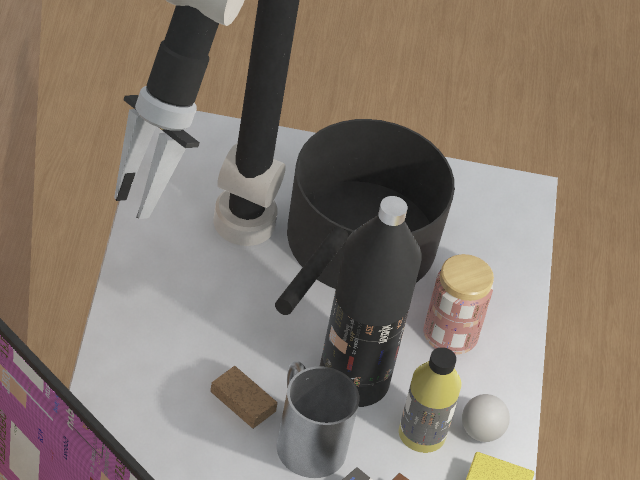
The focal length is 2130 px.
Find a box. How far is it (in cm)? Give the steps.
Position in the image: (243, 397)
Edges: (220, 376), (267, 417)
Size in the image = √((267 − 220)² + (417 − 376)²) = 62 px
True size ≈ 7.6 cm
Distance = focal length × true size / size in the image = 2130 × 7.6 / 62 = 261.1 cm
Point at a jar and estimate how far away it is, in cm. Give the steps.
Position in the image: (459, 303)
Edges: (432, 296), (486, 311)
Size in the image = √((486 − 432)² + (311 − 296)²) = 56 px
True size ≈ 6.7 cm
Distance = focal length × true size / size in the image = 2130 × 6.7 / 56 = 254.8 cm
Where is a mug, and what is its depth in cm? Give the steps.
Position in the image: (321, 404)
Edges: (282, 416), (352, 426)
Size in the image = √((352 − 282)² + (426 − 416)²) = 71 px
True size ≈ 8.1 cm
Distance = focal length × true size / size in the image = 2130 × 8.1 / 71 = 243.0 cm
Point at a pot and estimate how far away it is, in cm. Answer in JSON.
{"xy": [355, 192], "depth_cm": 276.8}
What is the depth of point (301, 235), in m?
2.64
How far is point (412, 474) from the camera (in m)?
2.49
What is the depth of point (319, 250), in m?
2.53
